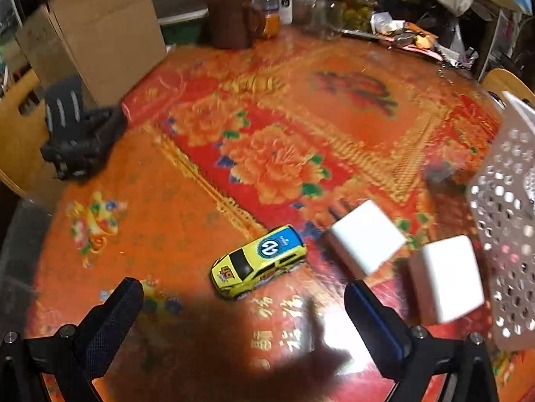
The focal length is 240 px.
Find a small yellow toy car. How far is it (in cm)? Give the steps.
Position in the image: (251, 266)
Edge pixels: (214, 286), (300, 239)
Apparent size = √((300 − 214)² + (286 − 239)²) = 98 px
Actual size ≈ 6.7 cm
Depth = focal length × actual size / apparent size = 240 × 6.7 / 98 = 16.4 cm
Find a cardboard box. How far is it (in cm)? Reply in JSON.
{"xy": [100, 32], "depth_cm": 23.6}
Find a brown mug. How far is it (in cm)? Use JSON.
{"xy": [235, 21], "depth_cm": 36.2}
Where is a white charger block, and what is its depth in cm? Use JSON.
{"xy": [365, 238], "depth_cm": 15.3}
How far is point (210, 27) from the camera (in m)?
0.391
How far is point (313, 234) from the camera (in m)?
0.194
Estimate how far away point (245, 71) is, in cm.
34.7
